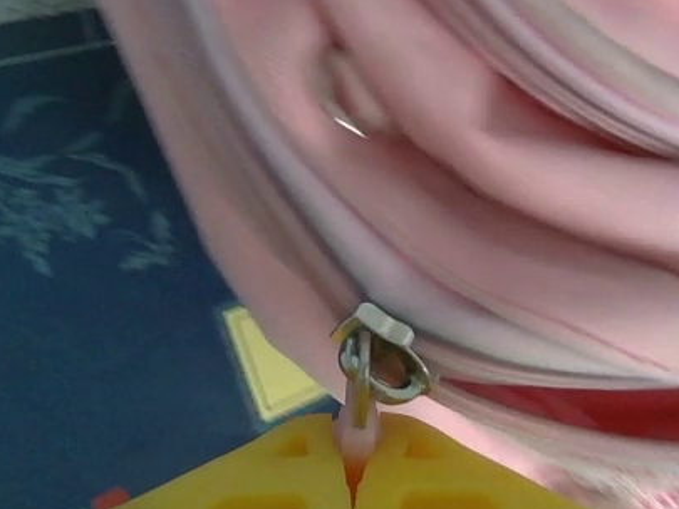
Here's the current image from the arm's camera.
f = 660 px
Query: Camera-to-spot at (54, 439) range, in cm? Tell me briefly.
Result: Around 15.6 centimeters.
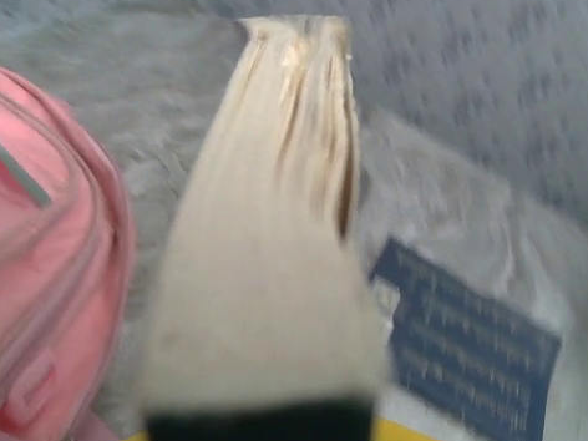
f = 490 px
Query: Camera-to-spot at (451, 373) range, in cm? Tell me briefly.
Result: Around 40.6 centimeters.
